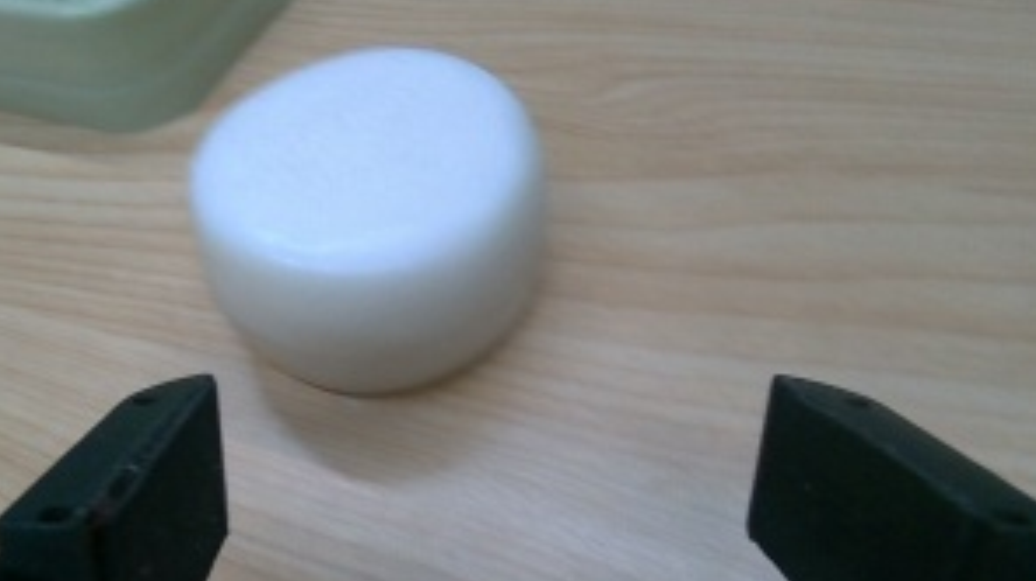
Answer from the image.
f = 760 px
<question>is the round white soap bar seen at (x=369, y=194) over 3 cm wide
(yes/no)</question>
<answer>yes</answer>
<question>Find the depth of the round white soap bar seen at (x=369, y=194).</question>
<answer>127 mm</answer>
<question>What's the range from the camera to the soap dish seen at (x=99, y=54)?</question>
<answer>187 mm</answer>
